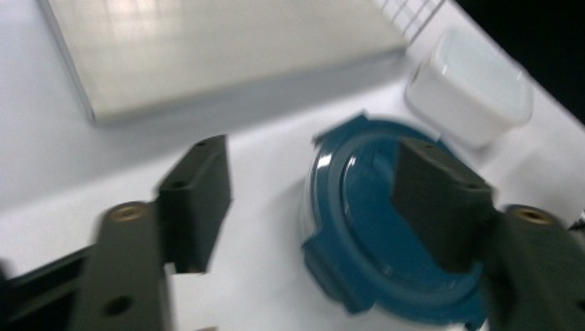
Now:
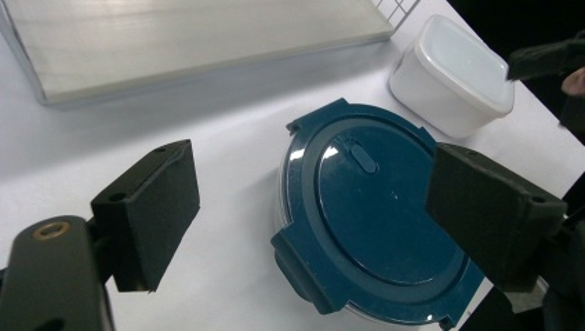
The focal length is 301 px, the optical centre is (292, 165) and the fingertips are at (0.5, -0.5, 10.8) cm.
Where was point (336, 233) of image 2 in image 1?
[362, 240]
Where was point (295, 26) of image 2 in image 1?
[314, 43]
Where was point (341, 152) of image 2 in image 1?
[363, 163]
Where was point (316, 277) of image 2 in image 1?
[345, 280]
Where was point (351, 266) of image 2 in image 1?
[377, 270]
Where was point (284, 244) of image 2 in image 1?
[314, 250]
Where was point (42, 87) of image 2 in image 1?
[91, 107]
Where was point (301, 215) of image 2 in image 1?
[328, 223]
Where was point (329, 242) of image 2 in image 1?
[355, 247]
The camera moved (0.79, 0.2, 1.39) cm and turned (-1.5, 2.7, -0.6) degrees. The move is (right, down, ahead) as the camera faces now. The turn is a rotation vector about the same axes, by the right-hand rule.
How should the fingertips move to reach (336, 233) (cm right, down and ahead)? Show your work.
In image 1: (362, 240)
Lens distortion: small
Without the rotation = (362, 240) rotated by (1.5, -2.7, 0.6) degrees = (346, 232)
Shift in x = 346 - 336 = 10 px
Pixels from centre = 346 - 292 = 54 px
Depth = (focal length * move right - pixels from centre * move ahead) / shift = (301 * 0.79 - 54 * 1.39) / 10 = (237.79 - 75.06) / 10 = 162.73 / 10 = 16.3 cm
Right of the camera = (x - centre x) * depth / focal length = (336 - 292) * 16.3 / 301 = 2.4 cm
Down from the camera = (y - centre y) * depth / focal length = (233 - 165) * 16.3 / 301 = 3.7 cm
Offset = (right, down, depth) - fingertips = (2.4, 3.7, 16.3) - (0.5, -0.5, 10.8) = (1.9, 4.2, 5.5) cm
Between the fingers? no
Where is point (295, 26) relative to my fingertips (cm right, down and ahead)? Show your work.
In image 1: (314, 43)
Lens distortion: small
Without the rotation = (314, 43) rotated by (1.5, -2.7, 0.6) degrees = (301, 34)
Shift in y = 34 - 26 = 8 px, too small to triangulate
Depth by eye ≈ 32.6 cm
Right of the camera ≈ 0.4 cm
Down from the camera ≈ -15.2 cm
Offset = (right, down, depth) - fingertips = (0.4, -15.2, 32.6) - (0.5, -0.5, 10.8) = (-0.1, -14.7, 21.8) cm
Between the fingers? no
